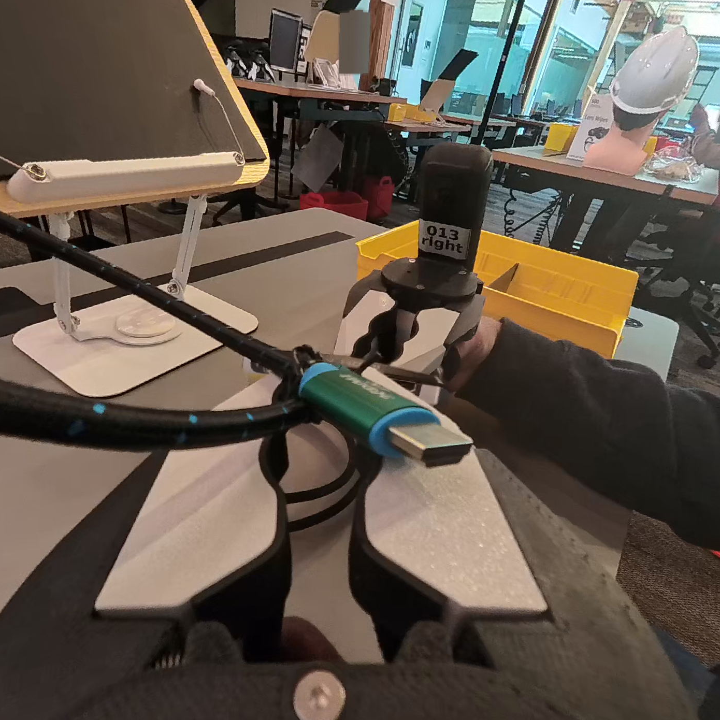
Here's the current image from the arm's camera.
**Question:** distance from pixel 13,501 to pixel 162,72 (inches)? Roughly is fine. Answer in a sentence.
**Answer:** A string stretched from pixel 13,501 to pixel 162,72 would measure 16 in.

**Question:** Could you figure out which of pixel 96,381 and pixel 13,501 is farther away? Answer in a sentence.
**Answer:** In this photo, of pixel 96,381 and pixel 13,501, the more distant one is pixel 96,381.

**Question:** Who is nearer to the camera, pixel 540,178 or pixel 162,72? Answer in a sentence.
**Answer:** Of pixel 540,178 and pixel 162,72, the shallower in depth is pixel 162,72.

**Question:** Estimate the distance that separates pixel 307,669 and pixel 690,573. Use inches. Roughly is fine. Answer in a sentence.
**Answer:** As the crow flies, pixel 307,669 to pixel 690,573 is 61 in.

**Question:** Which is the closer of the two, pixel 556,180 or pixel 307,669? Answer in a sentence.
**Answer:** Comparing pixel 556,180 and pixel 307,669, the smaller distance from the camera belongs to pixel 307,669.

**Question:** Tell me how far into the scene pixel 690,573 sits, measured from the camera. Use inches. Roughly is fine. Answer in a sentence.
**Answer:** The range from the camera to pixel 690,573 is 47 in.

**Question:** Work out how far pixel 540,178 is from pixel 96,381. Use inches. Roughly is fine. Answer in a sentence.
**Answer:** Measured in 3D, the distance from pixel 540,178 to pixel 96,381 is 74 in.

